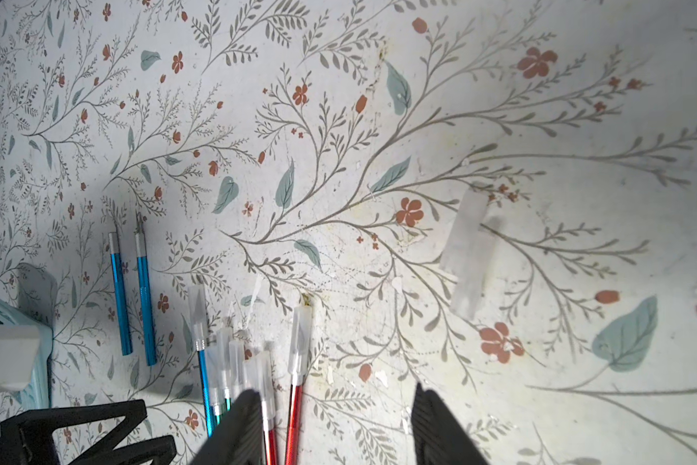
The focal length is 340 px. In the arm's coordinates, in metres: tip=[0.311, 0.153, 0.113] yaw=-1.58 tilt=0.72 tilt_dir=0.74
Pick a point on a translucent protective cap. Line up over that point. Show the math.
Translucent protective cap: pixel (195, 294)
Spot straight below the gripper: (441, 324)
Offset right in the picture ~ -0.199 m
Offset up in the picture ~ -0.005 m, ignoring height (the point only appears above the landing spot because of the viewpoint)
Picture right, in the arm's axes = (cos(yaw), sin(yaw)) = (cos(-1.58), sin(-1.58)) = (-0.009, -1.000)
Picture up, in the arm's axes = (-sin(yaw), cos(yaw)) = (1.000, -0.009)
Move = offset right * picture right + offset up * picture up = -0.199 * (-0.009, -1.000) + (-0.005) * (1.000, -0.009) = (-0.003, 0.199) m
Goal = tip + move = (0.311, 0.153) + (-0.003, 0.199) = (0.308, 0.352) m
Length of the move = sqrt((-0.003)**2 + 0.199**2) = 0.199 m
Already lined up (within 0.02 m)? 0.199 >= 0.02, so no
